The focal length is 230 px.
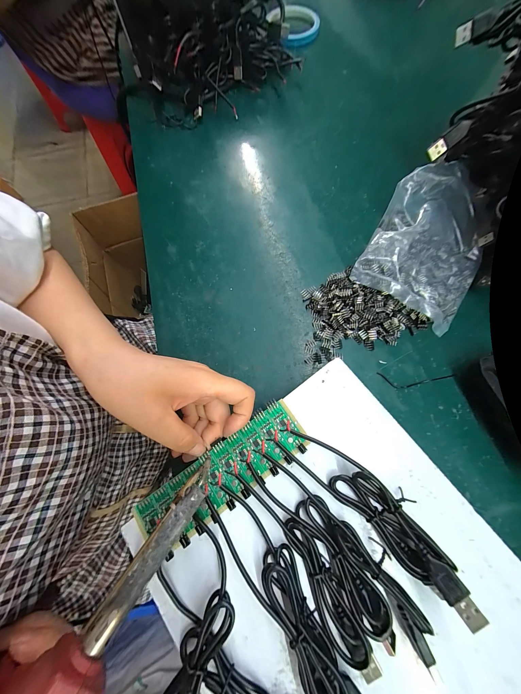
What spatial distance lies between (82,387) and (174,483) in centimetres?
10.8

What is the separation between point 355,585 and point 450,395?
184 millimetres

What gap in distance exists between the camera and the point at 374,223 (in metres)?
0.28

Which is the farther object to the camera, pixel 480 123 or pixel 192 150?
pixel 192 150

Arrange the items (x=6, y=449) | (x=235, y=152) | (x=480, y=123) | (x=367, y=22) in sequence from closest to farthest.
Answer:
(x=6, y=449)
(x=480, y=123)
(x=235, y=152)
(x=367, y=22)

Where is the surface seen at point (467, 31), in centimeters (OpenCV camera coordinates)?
(20.0, -30.5, 22.1)

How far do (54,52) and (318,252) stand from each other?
0.86 meters

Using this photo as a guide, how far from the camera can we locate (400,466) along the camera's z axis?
0.18 metres

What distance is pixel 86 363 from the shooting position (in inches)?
6.19

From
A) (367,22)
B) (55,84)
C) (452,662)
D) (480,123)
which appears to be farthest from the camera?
(55,84)

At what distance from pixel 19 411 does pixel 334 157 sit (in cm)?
42.6

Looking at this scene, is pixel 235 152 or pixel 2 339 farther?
pixel 235 152

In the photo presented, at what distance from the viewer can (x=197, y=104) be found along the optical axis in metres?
0.32

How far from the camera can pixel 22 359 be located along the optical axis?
0.15 meters

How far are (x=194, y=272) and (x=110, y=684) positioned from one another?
92.3cm

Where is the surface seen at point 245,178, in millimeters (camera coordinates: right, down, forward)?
(-20, -224, 303)

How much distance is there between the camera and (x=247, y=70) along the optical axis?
33.9 centimetres

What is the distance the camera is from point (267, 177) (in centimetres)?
30.5

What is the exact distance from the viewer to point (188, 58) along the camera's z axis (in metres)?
0.30

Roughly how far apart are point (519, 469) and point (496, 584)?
101 mm

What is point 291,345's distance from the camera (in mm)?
244

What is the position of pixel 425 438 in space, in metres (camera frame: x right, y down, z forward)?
(0.157, 0.087, 0.218)

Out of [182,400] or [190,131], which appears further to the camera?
[190,131]
